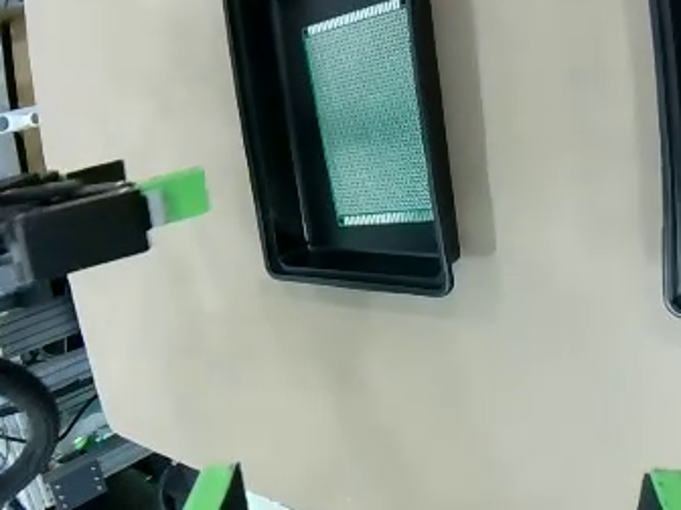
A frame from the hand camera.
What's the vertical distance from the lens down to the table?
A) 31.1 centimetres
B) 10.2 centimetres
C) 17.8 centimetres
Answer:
A) 31.1 centimetres
